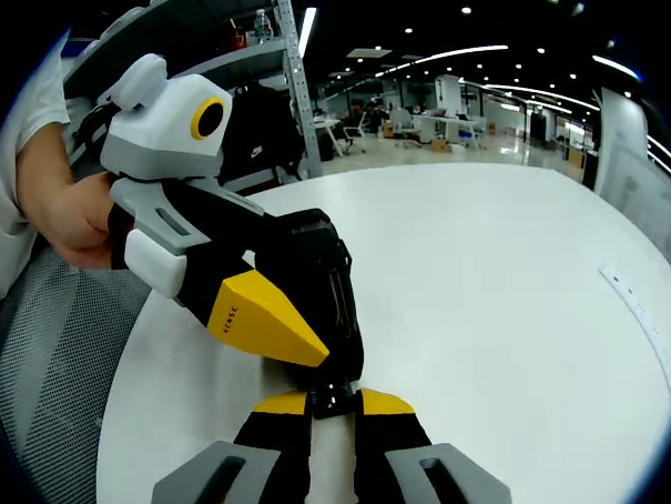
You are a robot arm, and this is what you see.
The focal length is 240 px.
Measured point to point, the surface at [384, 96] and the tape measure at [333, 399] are 666 cm apart.
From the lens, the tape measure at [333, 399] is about 11 cm away.
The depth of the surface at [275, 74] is 116 cm.
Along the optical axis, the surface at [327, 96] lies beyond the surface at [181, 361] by 488 cm.
